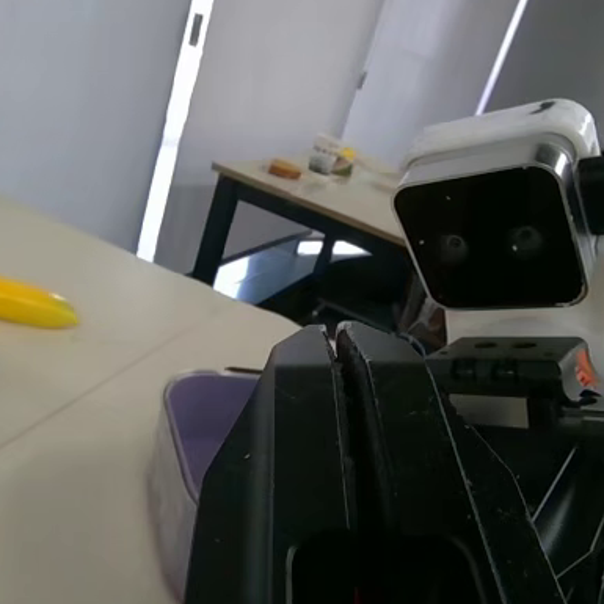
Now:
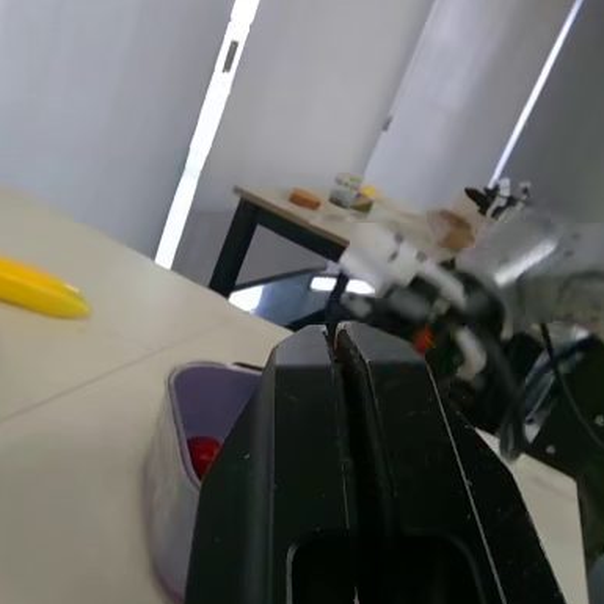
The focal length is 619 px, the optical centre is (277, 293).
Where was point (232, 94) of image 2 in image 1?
[203, 67]
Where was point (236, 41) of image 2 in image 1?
[200, 14]
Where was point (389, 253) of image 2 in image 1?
moved
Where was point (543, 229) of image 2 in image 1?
moved
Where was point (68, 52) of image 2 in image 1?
[29, 43]
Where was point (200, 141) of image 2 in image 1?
[173, 119]
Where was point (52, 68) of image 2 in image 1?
[15, 61]
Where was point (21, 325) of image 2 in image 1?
[12, 341]
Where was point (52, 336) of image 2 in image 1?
[45, 349]
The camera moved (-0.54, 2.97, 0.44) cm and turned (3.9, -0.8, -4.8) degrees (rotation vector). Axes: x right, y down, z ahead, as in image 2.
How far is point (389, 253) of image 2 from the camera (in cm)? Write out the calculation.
Same point in image 1: it moved, so can't triangulate
Depth by eye ≈ 33.7 cm
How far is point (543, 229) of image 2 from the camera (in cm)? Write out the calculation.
Same point in image 1: it moved, so can't triangulate
Depth by eye ≈ 35.8 cm
